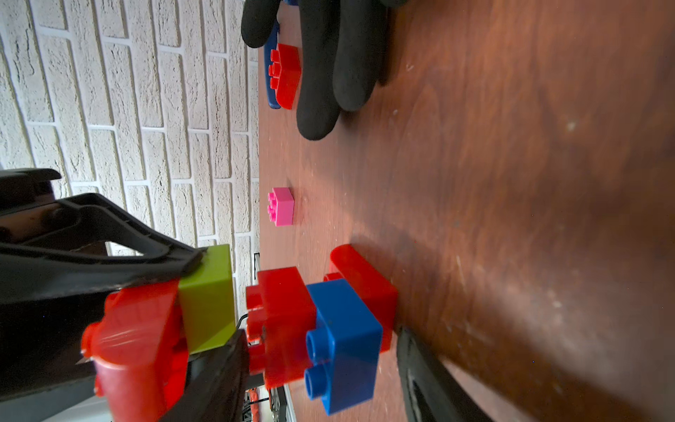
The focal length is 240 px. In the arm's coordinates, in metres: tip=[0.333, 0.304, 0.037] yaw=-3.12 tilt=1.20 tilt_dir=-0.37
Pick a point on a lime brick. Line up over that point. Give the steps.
Lime brick: at (208, 295)
Where the gripper would land: (327, 342)
Error right in the picture ≈ -0.023 m
Error up in the picture ≈ 0.015 m
Picture right, in the arm's axes = (cos(yaw), sin(yaw)) = (cos(-3.12), sin(-3.12)) = (-1.000, -0.022)
Picture up, in the arm's axes = (-sin(yaw), cos(yaw)) = (0.022, -1.000)
Move = error right * picture right + error up * picture up = -0.023 * (-1.000, -0.022) + 0.015 * (0.022, -1.000) = (0.023, -0.014) m
Target = tip + move = (0.333, 0.304) + (0.023, -0.014) = (0.356, 0.290) m
Distance to move = sqrt(0.023^2 + (-0.014)^2) = 0.027 m
Lined up before moving (within 0.02 m)? 0.027 >= 0.02, so no
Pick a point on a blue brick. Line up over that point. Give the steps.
Blue brick: at (343, 339)
Where the gripper would land: (327, 342)
Error right in the picture ≈ 0.016 m
Error up in the picture ≈ 0.011 m
Picture right, in the arm's axes = (cos(yaw), sin(yaw)) = (cos(-3.12), sin(-3.12)) = (-1.000, -0.022)
Picture up, in the arm's axes = (-sin(yaw), cos(yaw)) = (0.022, -1.000)
Move = error right * picture right + error up * picture up = 0.016 * (-1.000, -0.022) + 0.011 * (0.022, -1.000) = (-0.016, -0.011) m
Target = tip + move = (0.333, 0.304) + (-0.016, -0.011) = (0.317, 0.293) m
Distance to move = sqrt((-0.016)^2 + (-0.011)^2) = 0.019 m
Lined up before moving (within 0.02 m)? 0.019 < 0.02, so yes
